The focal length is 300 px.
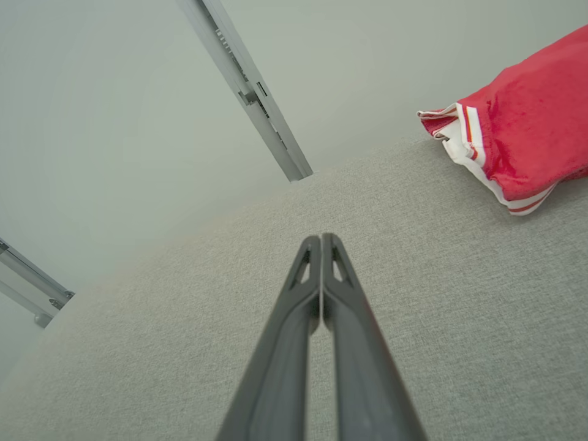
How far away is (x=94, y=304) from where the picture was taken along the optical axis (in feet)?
1.727

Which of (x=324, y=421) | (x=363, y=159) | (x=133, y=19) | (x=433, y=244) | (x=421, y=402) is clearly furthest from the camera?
(x=133, y=19)

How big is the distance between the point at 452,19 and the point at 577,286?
2.098 feet

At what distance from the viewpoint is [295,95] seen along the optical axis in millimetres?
709

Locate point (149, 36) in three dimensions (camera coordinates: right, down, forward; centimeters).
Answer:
(-32.0, -40.9, 67.3)

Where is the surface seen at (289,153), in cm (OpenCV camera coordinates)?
(-1.0, -17.8, 80.1)

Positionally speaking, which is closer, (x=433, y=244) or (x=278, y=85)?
(x=433, y=244)

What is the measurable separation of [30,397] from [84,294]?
238 millimetres

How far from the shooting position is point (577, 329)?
15.6 centimetres

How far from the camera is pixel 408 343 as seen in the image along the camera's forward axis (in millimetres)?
200

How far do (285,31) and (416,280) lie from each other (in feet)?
2.013

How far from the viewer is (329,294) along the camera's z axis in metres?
0.079

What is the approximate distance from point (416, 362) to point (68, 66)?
36.71 inches

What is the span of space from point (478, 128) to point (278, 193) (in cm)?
31.3

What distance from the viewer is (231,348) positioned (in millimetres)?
277

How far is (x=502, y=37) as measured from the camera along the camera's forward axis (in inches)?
23.61

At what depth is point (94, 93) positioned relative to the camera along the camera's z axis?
0.755m

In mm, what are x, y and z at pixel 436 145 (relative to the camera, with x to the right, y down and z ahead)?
(179, -94, 367)

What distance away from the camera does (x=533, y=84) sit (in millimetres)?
237

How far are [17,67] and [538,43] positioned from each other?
120.1 centimetres

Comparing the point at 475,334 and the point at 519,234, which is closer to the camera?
the point at 475,334

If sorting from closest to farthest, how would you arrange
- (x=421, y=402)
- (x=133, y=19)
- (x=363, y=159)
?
(x=421, y=402) → (x=363, y=159) → (x=133, y=19)
